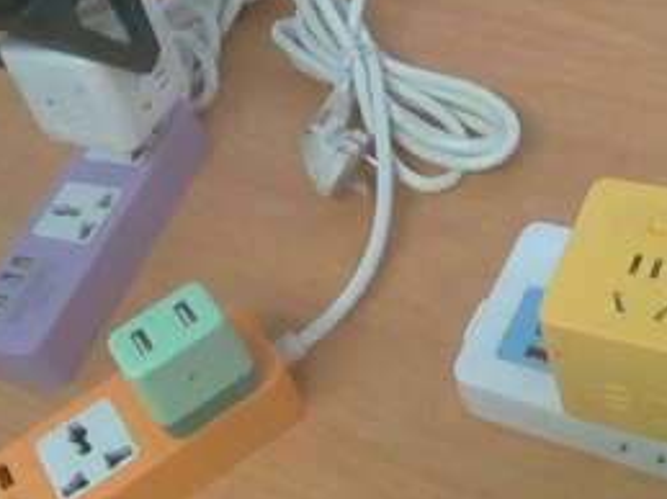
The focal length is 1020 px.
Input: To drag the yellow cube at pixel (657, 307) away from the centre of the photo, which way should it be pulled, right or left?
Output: right
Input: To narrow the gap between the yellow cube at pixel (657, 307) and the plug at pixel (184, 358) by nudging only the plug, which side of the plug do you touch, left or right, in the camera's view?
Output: left
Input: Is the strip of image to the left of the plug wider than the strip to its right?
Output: no
